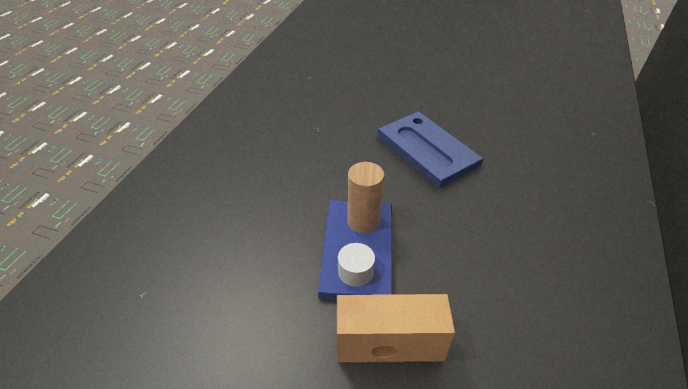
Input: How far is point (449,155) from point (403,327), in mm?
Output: About 225 millimetres
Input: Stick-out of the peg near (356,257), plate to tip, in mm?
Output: About 19 millimetres
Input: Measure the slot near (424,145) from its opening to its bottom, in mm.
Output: About 5 millimetres
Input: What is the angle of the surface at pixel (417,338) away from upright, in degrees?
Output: About 0 degrees
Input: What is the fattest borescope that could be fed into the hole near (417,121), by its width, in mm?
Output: About 11 millimetres
